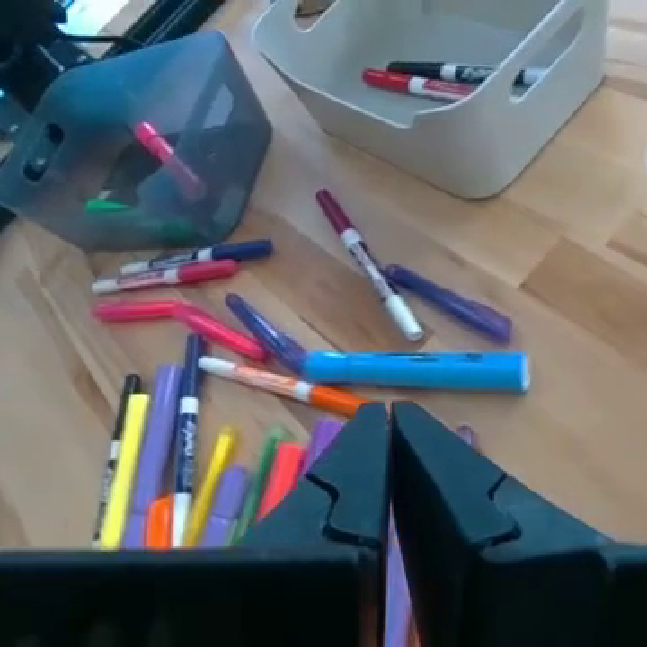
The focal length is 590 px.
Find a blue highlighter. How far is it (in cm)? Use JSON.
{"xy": [457, 371], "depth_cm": 28.6}
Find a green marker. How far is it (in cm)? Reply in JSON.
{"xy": [277, 437], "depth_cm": 32.8}
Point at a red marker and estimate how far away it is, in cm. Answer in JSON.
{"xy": [417, 87], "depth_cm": 39.6}
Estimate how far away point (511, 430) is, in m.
0.276
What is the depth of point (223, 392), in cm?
36.2
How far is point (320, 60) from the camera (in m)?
0.420
